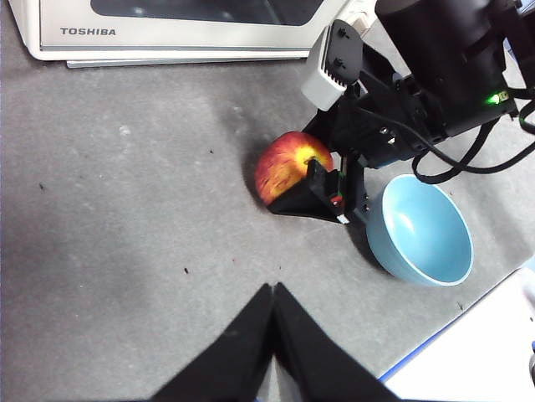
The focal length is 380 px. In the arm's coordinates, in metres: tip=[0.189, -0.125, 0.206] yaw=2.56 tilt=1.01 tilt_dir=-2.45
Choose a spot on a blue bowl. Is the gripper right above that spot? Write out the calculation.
Blue bowl: pixel (416, 230)
Where the gripper would land: (162, 382)
Gap right in the image: about 0.262 m
Gap up in the image: about 0.172 m
Image right, in the arm's axes = (cos(yaw), sin(yaw)) = (cos(2.56), sin(2.56)) = (-0.836, 0.549)
Image up, in the arm's axes = (-sin(yaw), cos(yaw)) = (-0.549, -0.836)
Move = gap right * image right + gap up * image up = 0.262 * (-0.836, 0.549) + 0.172 * (-0.549, -0.836) = (-0.313, 0.000) m
Goal = tip + move = (0.189, -0.125) + (-0.313, 0.000) = (-0.124, -0.125) m
Length of the move = sqrt((-0.313)^2 + 0.000^2) = 0.313 m
Lined up (within 0.02 m)? 0.313 >= 0.02, so no
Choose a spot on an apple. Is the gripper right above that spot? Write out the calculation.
Apple: pixel (282, 163)
Where the gripper would land: (162, 382)
Gap right in the image: about 0.064 m
Gap up in the image: about 0.168 m
Image right, in the arm's axes = (cos(yaw), sin(yaw)) = (cos(2.56), sin(2.56)) = (-0.836, 0.549)
Image up, in the arm's axes = (-sin(yaw), cos(yaw)) = (-0.549, -0.836)
Move = gap right * image right + gap up * image up = 0.064 * (-0.836, 0.549) + 0.168 * (-0.549, -0.836) = (-0.146, -0.105) m
Goal = tip + move = (0.189, -0.125) + (-0.146, -0.105) = (0.043, -0.230) m
Length of the move = sqrt((-0.146)^2 + (-0.105)^2) = 0.180 m
Lined up (within 0.02 m)? 0.180 >= 0.02, so no
